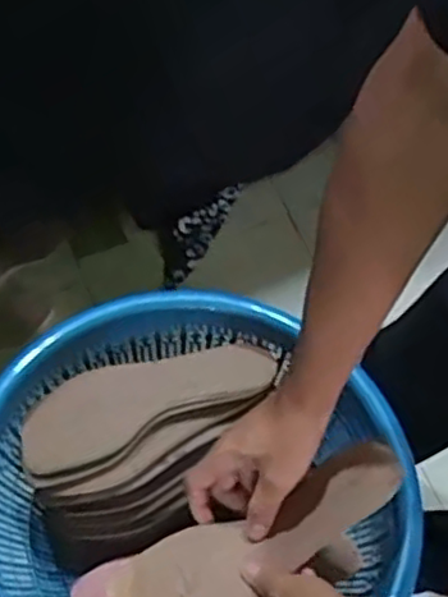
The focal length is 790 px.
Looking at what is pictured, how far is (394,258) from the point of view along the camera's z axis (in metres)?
0.51

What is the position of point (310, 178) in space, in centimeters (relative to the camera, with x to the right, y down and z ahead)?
(15.2, -21.2, 148.4)

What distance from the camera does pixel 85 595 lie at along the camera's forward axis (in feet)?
2.40

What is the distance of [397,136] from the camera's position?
456 mm

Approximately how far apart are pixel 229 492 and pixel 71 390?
0.18 meters

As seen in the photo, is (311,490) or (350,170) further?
(311,490)

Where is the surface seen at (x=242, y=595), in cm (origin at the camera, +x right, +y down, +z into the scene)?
(1.5, 22.1, 56.7)

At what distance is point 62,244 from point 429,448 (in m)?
0.76

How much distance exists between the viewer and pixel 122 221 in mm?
1434

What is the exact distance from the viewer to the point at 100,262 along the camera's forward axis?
4.583 feet

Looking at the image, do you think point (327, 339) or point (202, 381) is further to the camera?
point (202, 381)

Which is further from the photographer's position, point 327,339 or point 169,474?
point 169,474

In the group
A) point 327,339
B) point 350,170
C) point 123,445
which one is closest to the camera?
point 350,170

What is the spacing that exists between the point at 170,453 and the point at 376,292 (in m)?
0.28

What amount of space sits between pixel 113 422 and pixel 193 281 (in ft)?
2.29

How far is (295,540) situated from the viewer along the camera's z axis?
582 mm

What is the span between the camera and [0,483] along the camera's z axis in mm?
698

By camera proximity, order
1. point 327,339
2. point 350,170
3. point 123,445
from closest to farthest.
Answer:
point 350,170 < point 327,339 < point 123,445

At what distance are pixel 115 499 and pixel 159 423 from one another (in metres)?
0.08

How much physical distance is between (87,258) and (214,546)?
2.882 feet

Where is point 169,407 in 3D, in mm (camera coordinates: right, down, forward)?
(-51, 102, 725)

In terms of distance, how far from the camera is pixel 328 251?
1.685 feet

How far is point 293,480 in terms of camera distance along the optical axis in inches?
22.50
